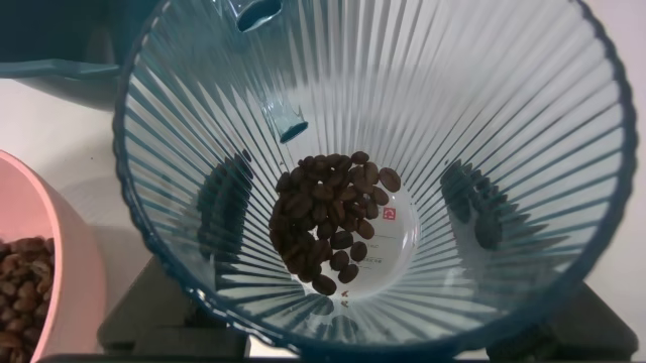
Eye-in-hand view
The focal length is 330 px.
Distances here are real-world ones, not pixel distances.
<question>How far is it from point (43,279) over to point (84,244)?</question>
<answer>~5.4 centimetres</answer>
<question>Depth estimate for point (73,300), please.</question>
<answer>Close to 12.5 centimetres.</answer>
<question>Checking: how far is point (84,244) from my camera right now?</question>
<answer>14.2 centimetres from the camera.</answer>
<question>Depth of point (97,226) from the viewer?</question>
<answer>19.9 centimetres from the camera.</answer>
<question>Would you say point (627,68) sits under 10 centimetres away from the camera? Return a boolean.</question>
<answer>False</answer>
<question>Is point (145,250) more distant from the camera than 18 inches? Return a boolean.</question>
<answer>False</answer>
